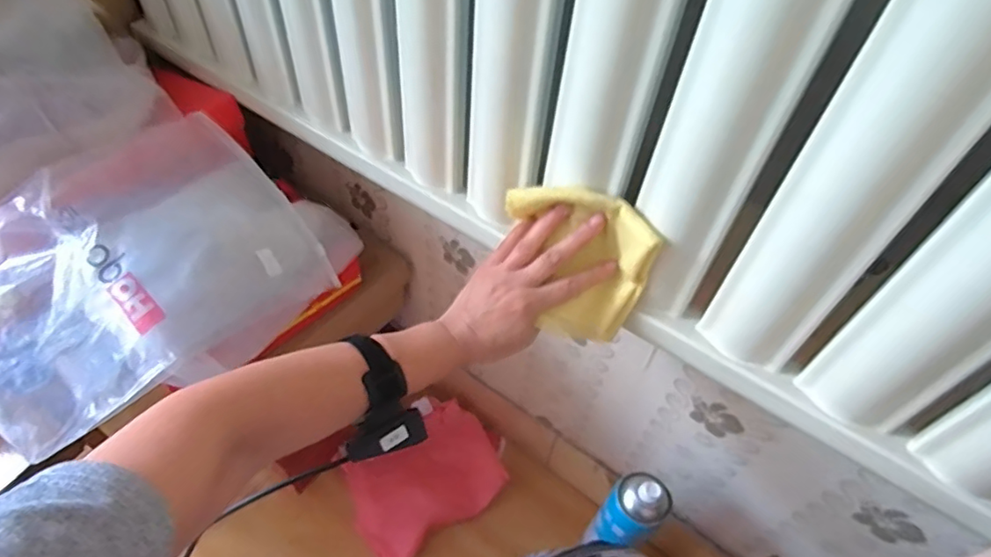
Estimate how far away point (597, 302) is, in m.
0.47
